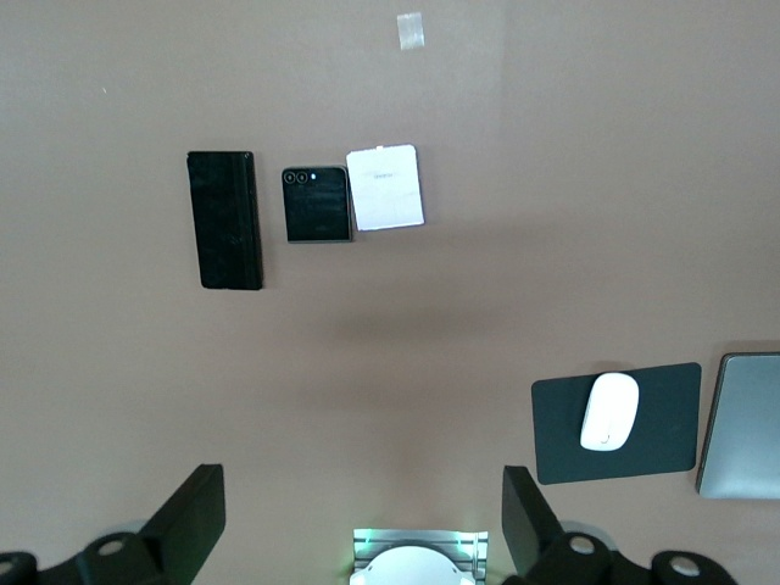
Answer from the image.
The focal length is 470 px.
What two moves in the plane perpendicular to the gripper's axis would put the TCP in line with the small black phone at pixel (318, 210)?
Left: 7.3 cm, up: 12.7 cm
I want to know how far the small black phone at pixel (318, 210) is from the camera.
51.9 cm
